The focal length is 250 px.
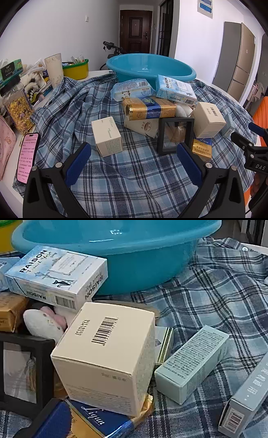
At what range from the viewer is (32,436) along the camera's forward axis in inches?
3.05

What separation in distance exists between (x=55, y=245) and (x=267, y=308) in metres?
0.277

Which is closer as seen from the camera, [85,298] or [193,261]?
[85,298]

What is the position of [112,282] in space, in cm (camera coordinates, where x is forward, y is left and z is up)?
(32.4, 2.9, 6.0)

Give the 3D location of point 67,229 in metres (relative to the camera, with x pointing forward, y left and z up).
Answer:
(0.487, 0.145, 0.206)

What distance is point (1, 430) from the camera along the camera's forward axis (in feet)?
0.638

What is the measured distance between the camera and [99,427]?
17.8cm

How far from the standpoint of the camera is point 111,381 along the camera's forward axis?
0.156 m

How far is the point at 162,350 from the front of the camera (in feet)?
0.767

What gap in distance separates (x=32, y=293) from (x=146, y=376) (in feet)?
0.424

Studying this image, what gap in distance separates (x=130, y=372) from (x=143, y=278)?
204 millimetres

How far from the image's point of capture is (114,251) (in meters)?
0.258

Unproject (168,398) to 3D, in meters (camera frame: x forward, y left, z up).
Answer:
(0.215, -0.029, -0.062)

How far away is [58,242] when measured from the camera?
47.1 centimetres

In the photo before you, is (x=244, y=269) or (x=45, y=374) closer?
(x=45, y=374)

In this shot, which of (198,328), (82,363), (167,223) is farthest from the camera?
(167,223)

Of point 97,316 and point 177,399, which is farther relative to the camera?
point 177,399

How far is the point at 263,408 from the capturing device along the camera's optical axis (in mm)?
190

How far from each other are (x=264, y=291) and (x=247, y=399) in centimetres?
22.1

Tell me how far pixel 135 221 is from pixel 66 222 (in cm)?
15.1

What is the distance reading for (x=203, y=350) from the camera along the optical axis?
21.6 centimetres

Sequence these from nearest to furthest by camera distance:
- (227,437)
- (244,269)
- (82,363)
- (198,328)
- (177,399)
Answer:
(82,363) → (227,437) → (177,399) → (198,328) → (244,269)

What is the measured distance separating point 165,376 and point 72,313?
9.9 centimetres
